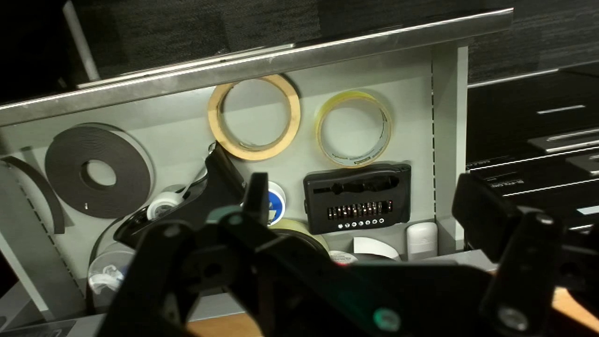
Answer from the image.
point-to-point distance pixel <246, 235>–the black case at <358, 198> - 33 centimetres.
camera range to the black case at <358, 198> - 43 centimetres.
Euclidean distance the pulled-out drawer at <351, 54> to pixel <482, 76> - 104 centimetres.
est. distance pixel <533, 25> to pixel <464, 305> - 135 centimetres.
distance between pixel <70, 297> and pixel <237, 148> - 30 centimetres.
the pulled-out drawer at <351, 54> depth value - 31 centimetres.
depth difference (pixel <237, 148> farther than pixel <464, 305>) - 30 centimetres.
